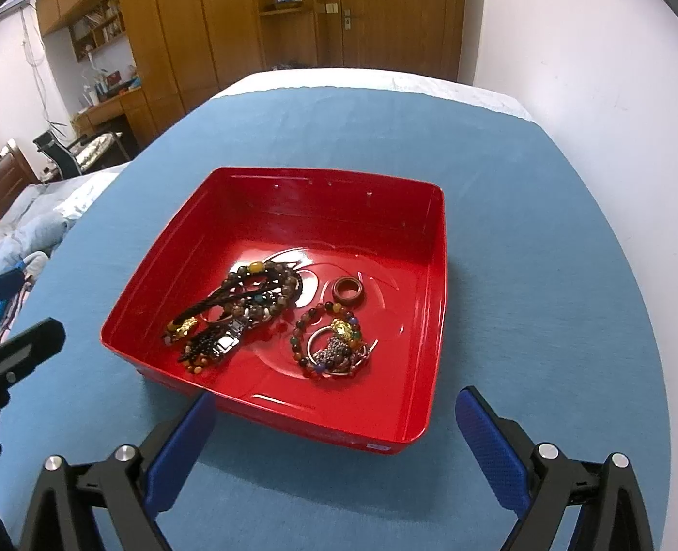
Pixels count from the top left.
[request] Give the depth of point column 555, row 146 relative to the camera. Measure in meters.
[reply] approximately 0.549 m
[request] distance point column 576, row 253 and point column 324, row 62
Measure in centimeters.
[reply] approximately 236.2 cm
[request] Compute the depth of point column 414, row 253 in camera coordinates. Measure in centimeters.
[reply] approximately 30.3 cm
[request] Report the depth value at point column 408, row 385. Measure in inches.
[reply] approximately 8.6 in
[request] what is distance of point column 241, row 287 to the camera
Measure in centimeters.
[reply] approximately 27.3 cm
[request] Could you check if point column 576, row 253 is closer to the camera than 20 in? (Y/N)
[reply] Y
